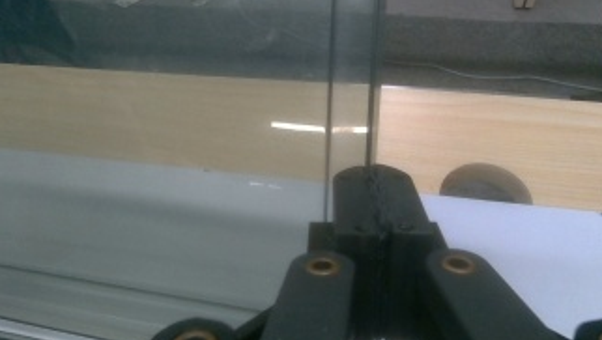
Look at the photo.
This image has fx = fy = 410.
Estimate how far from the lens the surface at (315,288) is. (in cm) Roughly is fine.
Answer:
Approximately 6 cm.
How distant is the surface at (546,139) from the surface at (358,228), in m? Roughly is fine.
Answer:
About 0.22 m, straight-line.
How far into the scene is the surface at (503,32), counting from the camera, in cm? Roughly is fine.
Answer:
It's roughly 132 cm from the lens.
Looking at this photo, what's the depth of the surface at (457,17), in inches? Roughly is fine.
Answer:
Around 55 in.
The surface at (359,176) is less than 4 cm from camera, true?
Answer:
No
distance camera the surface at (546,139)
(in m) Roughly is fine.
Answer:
About 0.24 m.
